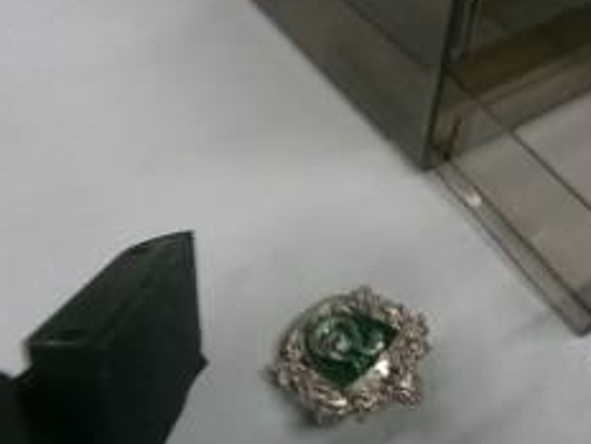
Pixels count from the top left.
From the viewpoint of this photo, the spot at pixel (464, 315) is 0.140 m away.
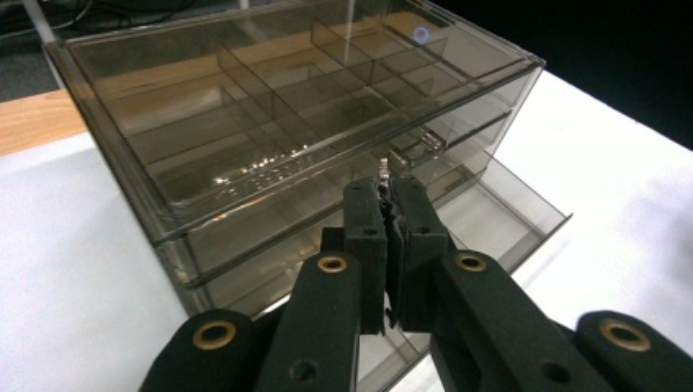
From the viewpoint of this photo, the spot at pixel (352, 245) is 0.077 m away.
